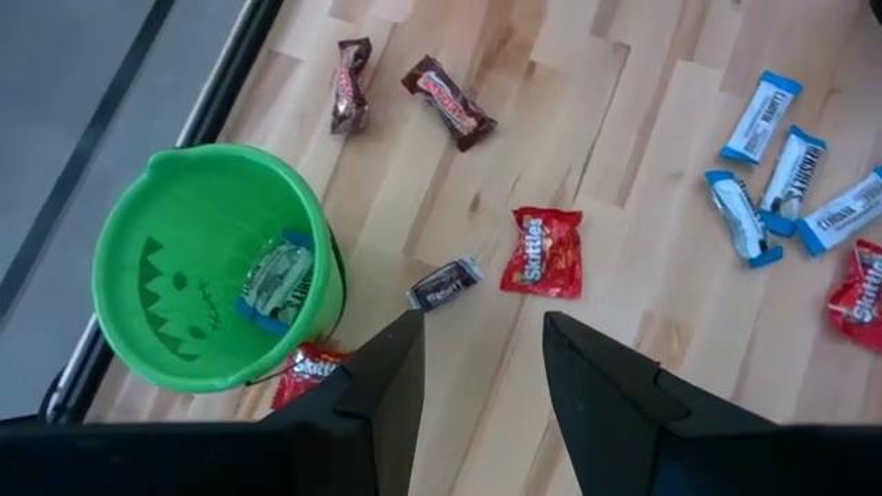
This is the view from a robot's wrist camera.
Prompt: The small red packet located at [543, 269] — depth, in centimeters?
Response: It's 38.9 cm away.

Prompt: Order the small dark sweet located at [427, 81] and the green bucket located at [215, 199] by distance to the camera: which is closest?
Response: It's the green bucket.

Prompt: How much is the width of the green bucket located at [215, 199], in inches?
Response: About 6.6 in, judging by the image.

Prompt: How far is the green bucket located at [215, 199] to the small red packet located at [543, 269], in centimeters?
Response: Around 27.7 cm.

